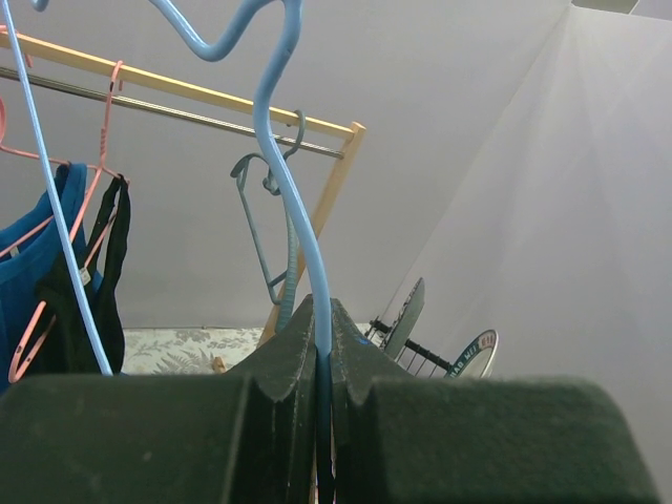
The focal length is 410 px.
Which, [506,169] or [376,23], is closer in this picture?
[376,23]

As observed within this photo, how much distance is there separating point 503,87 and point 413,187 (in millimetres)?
312

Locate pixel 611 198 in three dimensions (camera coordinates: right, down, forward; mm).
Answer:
(557, -112, 799)

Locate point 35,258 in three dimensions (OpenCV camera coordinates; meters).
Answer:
(-0.340, 0.003, 0.473)

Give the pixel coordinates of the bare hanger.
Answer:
[286, 189]

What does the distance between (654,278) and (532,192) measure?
0.988 feet

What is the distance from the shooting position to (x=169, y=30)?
0.627 metres

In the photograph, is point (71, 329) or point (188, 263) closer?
point (71, 329)

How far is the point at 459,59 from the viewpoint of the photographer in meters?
0.875

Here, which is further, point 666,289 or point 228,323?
point 228,323

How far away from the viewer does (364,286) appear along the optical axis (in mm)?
1203

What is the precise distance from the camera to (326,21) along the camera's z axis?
71.8 cm

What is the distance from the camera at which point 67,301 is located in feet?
1.169

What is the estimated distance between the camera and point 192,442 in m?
0.030

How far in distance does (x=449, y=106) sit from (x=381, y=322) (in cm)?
68.8

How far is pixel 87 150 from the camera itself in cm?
68.4

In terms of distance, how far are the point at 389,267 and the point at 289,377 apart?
1138mm

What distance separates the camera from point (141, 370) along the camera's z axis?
0.821 m
